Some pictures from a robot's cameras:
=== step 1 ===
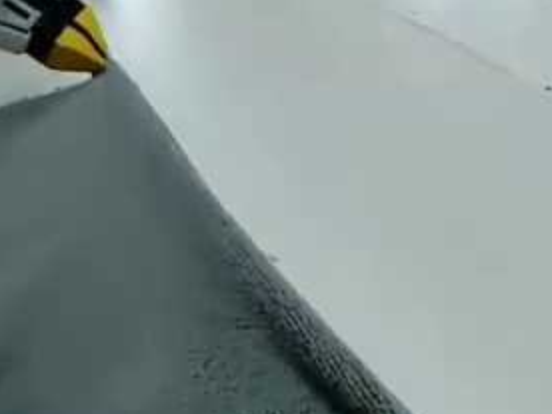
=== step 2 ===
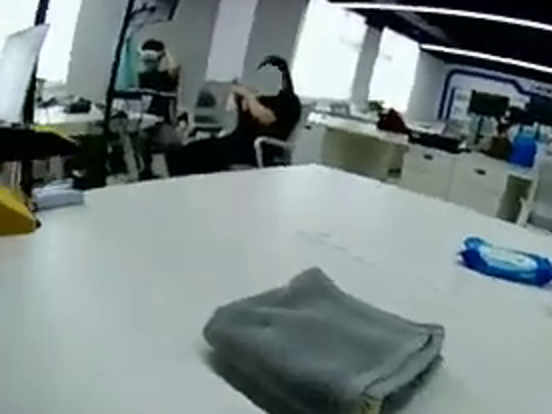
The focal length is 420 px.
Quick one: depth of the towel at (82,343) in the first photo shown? 147 mm.
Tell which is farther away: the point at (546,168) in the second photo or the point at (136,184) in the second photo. The point at (546,168) in the second photo.
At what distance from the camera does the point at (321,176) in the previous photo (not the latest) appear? 231 mm.
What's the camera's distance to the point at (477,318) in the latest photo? 494 mm.
